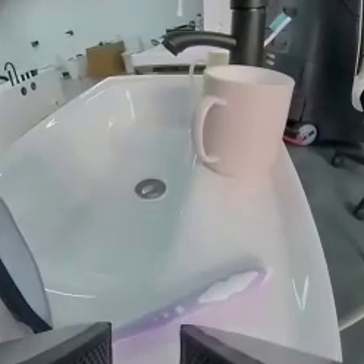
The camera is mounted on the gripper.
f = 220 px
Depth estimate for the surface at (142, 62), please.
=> 95.5 cm
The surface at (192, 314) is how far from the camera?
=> 12.1 cm
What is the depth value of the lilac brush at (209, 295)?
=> 12.9 cm
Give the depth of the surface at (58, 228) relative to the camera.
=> 31.0 cm
